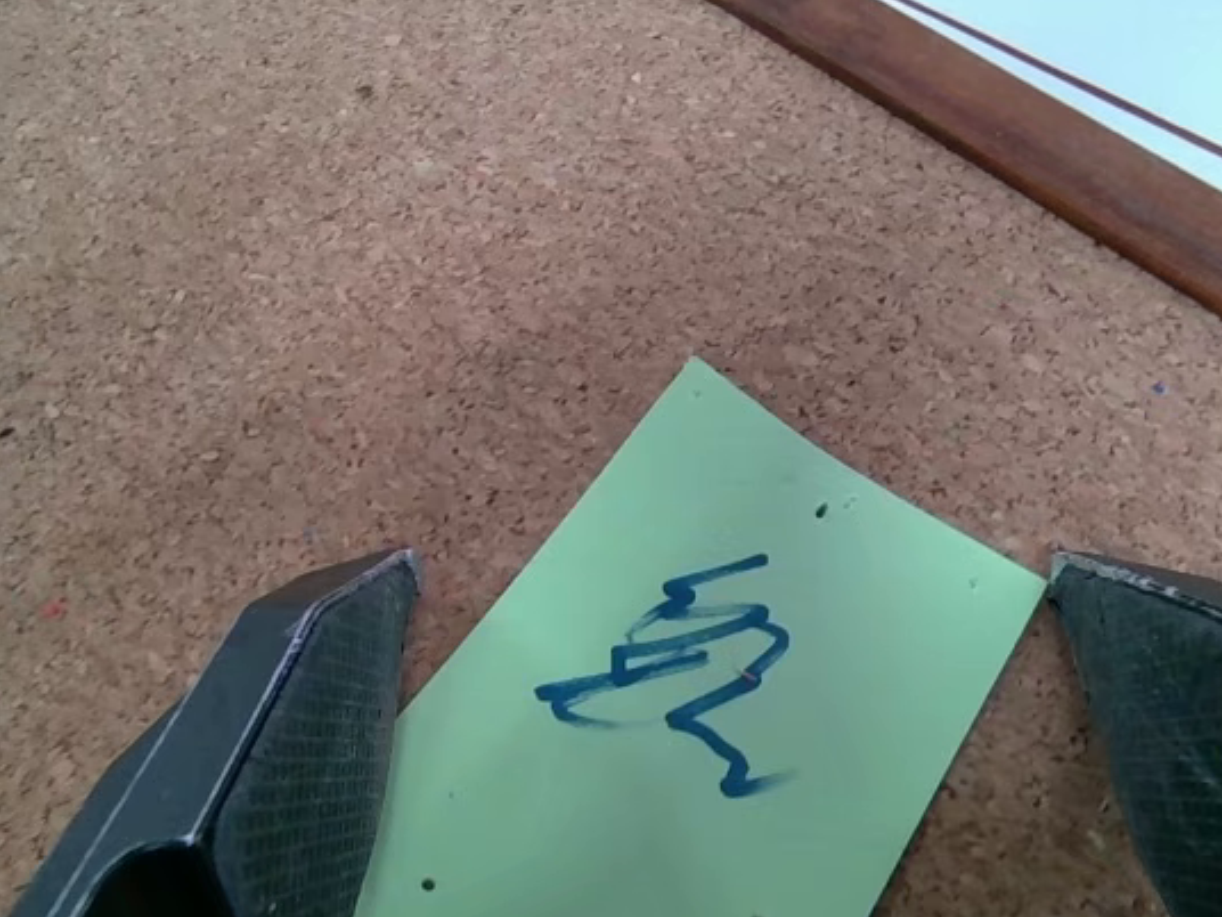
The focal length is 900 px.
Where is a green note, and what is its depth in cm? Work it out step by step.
Pixel: (669, 772)
Opposite edges: (470, 636), (877, 897)
Span in the image = √((877 - 470)² + (897 - 636)²) = 483 px
Physical span ≈ 5.1 cm
Depth = focal length × physical span / span in the image = 900 × 5.1 / 483 = 9.5 cm
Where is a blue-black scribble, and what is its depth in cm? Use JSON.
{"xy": [637, 662], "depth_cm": 10.2}
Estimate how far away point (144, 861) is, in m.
0.06
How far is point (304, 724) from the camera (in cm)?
7.4
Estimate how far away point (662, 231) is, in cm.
13.2
